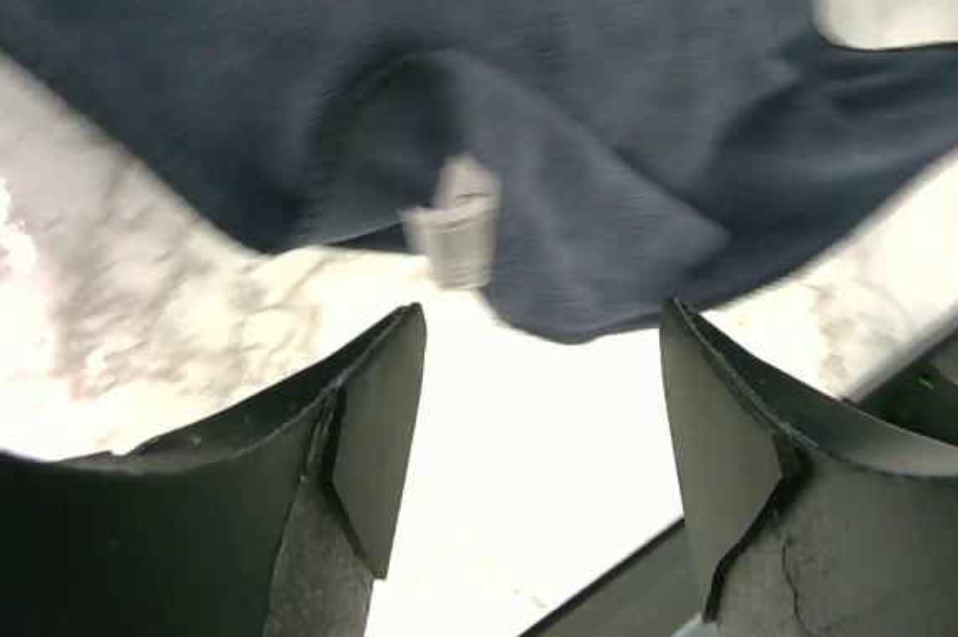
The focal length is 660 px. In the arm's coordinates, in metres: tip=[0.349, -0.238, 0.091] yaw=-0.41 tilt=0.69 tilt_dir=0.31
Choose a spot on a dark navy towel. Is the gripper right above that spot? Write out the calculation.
Dark navy towel: at (299, 17)
Where the gripper would land: (402, 196)
Offset right in the image ≈ -0.030 m
Offset up in the image ≈ 0.061 m
Image right, in the arm's axes = (cos(yaw), sin(yaw)) = (cos(-0.41), sin(-0.41)) = (0.917, -0.399)
Image up, in the arm's axes = (-sin(yaw), cos(yaw)) = (0.399, 0.917)
Move = offset right × image right + offset up × image up = -0.030 × (0.917, -0.399) + 0.061 × (0.399, 0.917) = (-0.003, 0.068) m
New position = tip + move = (0.349, -0.238) + (-0.003, 0.068) = (0.346, -0.170) m
Length of the move = √((-0.003)² + 0.068²) = 0.068 m
Lined up (within 0.02 m)? 0.068 ≥ 0.02, so no
